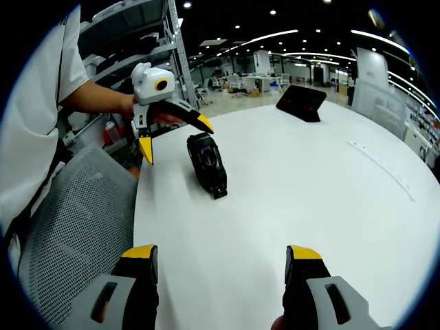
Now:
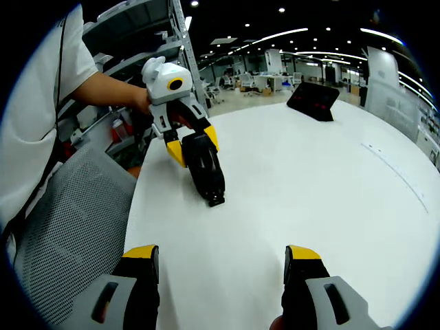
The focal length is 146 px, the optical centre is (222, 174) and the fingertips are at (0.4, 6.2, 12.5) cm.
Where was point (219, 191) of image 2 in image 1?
[223, 185]
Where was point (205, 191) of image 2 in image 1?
[209, 186]
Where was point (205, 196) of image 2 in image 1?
[209, 190]
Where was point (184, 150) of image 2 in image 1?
[191, 150]
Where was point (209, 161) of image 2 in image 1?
[214, 159]
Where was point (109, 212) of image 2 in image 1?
[113, 211]
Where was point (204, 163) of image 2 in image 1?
[211, 161]
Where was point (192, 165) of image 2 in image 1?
[197, 163]
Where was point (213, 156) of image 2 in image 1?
[217, 155]
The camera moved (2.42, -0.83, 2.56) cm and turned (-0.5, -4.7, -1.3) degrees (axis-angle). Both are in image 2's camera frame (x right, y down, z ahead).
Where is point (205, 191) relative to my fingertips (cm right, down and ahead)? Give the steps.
Match in image 1: (209, 186)
Lens distortion: small
Without the rotation = (209, 186) rotated by (0.5, 4.7, 1.3) degrees = (221, 185)
Disparity in x = 221 - 205 = 16 px
Pixels from centre = 221 - 222 = -1 px
Depth = (focal length · move right - pixels from centre · move ahead) / disparity = (146 · 2.42 - (-1) · 2.56) / 16 = (353.32 - (-2.56)) / 16 = 355.88 / 16 = 22.2 cm
Right of the camera = (x - centre x) · depth / focal length = (205 - 222) · 22.2 / 146 = -2.6 cm
Down from the camera = (y - centre y) · depth / focal length = (191 - 174) · 22.2 / 146 = 2.6 cm
From the fingertips = (right, down, depth) - fingertips = (-2.6, 2.6, 22.2) - (0.4, 6.2, 12.5) = (-3.0, -3.6, 9.7) cm
Would the fingertips close on that exact spot? no
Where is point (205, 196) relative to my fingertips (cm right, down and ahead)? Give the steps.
Match in image 1: (209, 190)
Lens distortion: small
Without the rotation = (209, 190) rotated by (0.5, 4.7, 1.3) degrees = (221, 188)
Disparity in x = 221 - 205 = 16 px
Pixels from centre = 221 - 222 = -1 px
Depth = (focal length · move right - pixels from centre · move ahead) / disparity = (146 · 2.42 - (-1) · 2.56) / 16 = (353.32 - (-2.56)) / 16 = 355.88 / 16 = 22.2 cm
Right of the camera = (x - centre x) · depth / focal length = (205 - 222) · 22.2 / 146 = -2.6 cm
Down from the camera = (y - centre y) · depth / focal length = (196 - 174) · 22.2 / 146 = 3.3 cm
From the fingertips = (right, down, depth) - fingertips = (-2.6, 3.3, 22.2) - (0.4, 6.2, 12.5) = (-3.0, -2.9, 9.7) cm
Would the fingertips close on that exact spot? no
